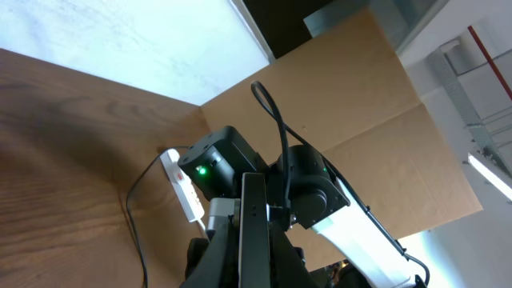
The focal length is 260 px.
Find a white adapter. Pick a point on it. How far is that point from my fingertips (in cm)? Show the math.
Where the fingertips would meet: at (255, 236), depth: about 9.5 cm
White adapter: at (178, 178), depth: about 69.9 cm
Ahead = object depth - fingertip depth = 69.9 - 9.5 = 60.4 cm
Right of the fingertips: about -21.3 cm
Down from the fingertips: about 5.9 cm
Straight-line distance = sqrt(ahead^2 + right^2 + down^2) = sqrt(60.4^2 + (-21.3)^2 + 5.9^2) = 64.3 cm
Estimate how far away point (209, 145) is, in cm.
25.5
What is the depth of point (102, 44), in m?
0.536
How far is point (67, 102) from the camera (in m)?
0.512
